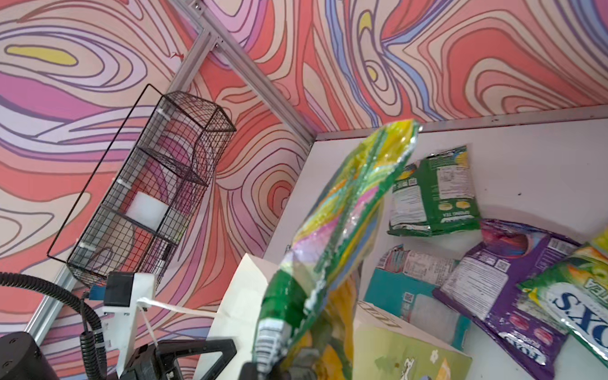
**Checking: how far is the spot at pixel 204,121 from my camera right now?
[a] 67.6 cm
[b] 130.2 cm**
a

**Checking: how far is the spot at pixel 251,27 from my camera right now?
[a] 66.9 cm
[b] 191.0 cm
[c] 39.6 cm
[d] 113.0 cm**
a

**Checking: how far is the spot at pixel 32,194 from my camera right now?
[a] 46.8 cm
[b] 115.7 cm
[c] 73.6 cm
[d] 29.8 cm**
a

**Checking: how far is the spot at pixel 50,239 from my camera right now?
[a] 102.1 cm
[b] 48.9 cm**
b

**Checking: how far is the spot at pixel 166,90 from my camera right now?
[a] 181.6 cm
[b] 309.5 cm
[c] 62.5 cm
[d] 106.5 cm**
c

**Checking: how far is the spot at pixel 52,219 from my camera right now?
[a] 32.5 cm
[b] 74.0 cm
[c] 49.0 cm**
c

